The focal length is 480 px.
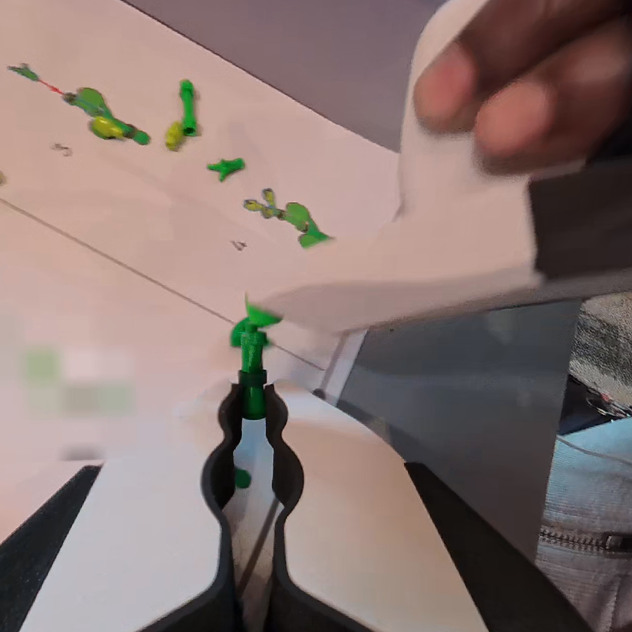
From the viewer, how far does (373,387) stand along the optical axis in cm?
17.1

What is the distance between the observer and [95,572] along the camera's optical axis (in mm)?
63

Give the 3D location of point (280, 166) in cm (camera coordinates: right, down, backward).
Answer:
(-1.5, -5.2, -19.6)

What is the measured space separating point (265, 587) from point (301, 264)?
0.095 m

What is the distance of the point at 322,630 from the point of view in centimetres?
6.1

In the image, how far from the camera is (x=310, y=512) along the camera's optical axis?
7.9 centimetres

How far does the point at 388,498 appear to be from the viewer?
0.084 meters

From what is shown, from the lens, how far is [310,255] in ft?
0.331

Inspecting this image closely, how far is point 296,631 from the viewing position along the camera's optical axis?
64mm

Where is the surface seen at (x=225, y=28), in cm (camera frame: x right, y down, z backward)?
(-3.8, -10.8, -21.5)

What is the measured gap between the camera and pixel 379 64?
9.23 inches

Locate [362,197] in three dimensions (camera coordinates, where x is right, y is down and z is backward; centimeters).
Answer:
(1.5, -4.2, -20.3)

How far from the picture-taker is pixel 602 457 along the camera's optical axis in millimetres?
249
